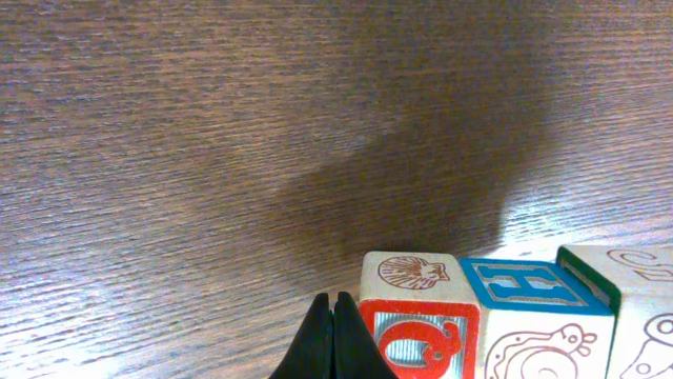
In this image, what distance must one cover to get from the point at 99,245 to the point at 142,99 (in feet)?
0.142

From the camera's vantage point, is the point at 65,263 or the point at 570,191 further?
the point at 570,191

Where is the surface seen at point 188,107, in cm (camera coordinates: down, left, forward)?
(-2.3, 4.1, 9.5)

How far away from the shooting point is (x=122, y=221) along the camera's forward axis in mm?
96

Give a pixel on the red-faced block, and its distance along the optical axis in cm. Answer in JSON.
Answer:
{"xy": [420, 342], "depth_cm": 8.7}

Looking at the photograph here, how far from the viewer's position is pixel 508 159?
123mm

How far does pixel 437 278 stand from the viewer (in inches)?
3.76

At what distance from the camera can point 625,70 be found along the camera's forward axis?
0.128 meters

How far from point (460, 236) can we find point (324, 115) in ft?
0.217

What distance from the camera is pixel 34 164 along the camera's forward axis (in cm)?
8.9

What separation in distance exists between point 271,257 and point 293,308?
0.020 metres

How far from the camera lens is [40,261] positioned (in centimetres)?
9.3

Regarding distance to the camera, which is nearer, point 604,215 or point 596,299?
point 596,299

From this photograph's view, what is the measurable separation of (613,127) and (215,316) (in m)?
0.162

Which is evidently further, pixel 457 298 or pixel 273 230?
pixel 273 230

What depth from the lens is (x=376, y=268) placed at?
100 millimetres

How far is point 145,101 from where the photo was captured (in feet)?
0.302

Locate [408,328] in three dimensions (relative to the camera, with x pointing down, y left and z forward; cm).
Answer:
(3.5, -1.8, 8.6)
